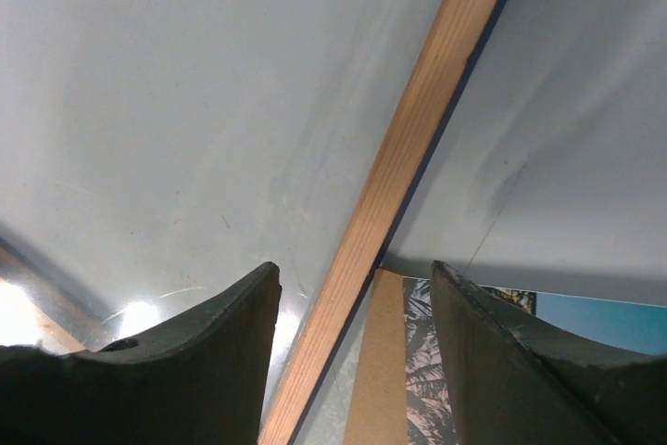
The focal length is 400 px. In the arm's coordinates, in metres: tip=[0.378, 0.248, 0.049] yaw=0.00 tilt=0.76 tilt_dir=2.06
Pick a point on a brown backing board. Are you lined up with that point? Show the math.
Brown backing board: pixel (443, 50)
Spot straight below the gripper: (381, 250)
Error right in the picture ~ 0.024 m
Error up in the picture ~ 0.079 m
Picture right, in the arm's axes = (cos(yaw), sin(yaw)) = (cos(0.00), sin(0.00)) = (1.000, 0.000)
Picture up, in the arm's axes = (-sin(yaw), cos(yaw)) = (0.000, 1.000)
Move = error right * picture right + error up * picture up = 0.024 * (1.000, 0.000) + 0.079 * (0.000, 1.000) = (0.024, 0.079) m
New position = tip + move = (0.378, 0.248) + (0.024, 0.079) = (0.402, 0.327) m
Length of the move = sqrt(0.024**2 + 0.079**2) = 0.083 m
Lined up (within 0.02 m)? 0.083 >= 0.02, so no
